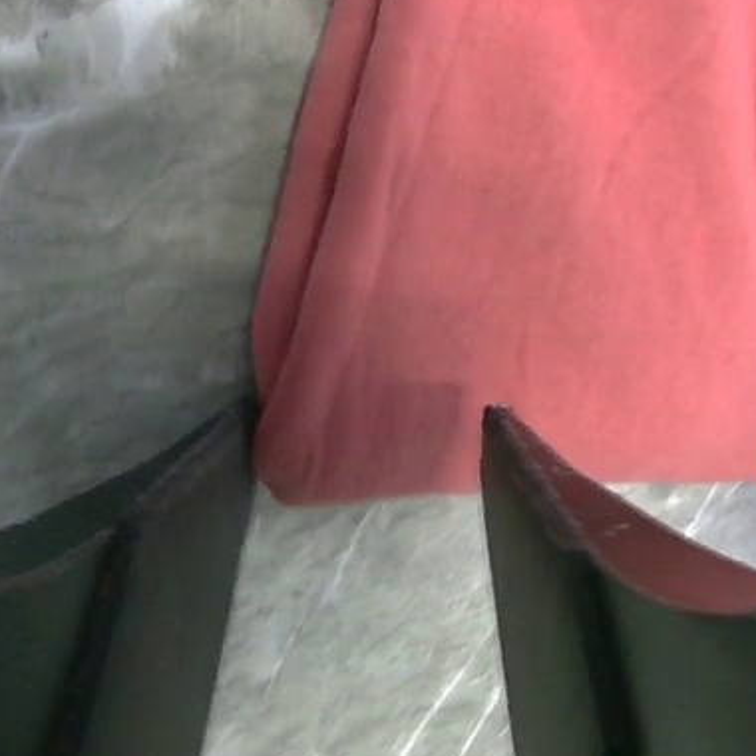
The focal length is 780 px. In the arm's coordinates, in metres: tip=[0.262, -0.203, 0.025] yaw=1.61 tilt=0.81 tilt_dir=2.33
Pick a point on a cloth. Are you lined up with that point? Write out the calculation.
Cloth: at (643, 98)
Going straight down, the gripper lands at: (340, 404)
Gap right in the picture ~ 0.081 m
Gap up in the picture ~ 0.055 m
Picture right, in the arm's axes = (cos(yaw), sin(yaw)) = (cos(1.61), sin(1.61)) = (-0.039, 0.999)
Picture up, in the arm's axes = (-sin(yaw), cos(yaw)) = (-0.999, -0.039)
Move = gap right * picture right + gap up * picture up = 0.081 * (-0.039, 0.999) + 0.055 * (-0.999, -0.039) = (-0.058, 0.079) m
Goal = tip + move = (0.262, -0.203) + (-0.058, 0.079) = (0.204, -0.124) m
Distance to move = sqrt((-0.058)**2 + 0.079**2) = 0.098 m
Lined up (within 0.02 m)? 0.098 >= 0.02, so no
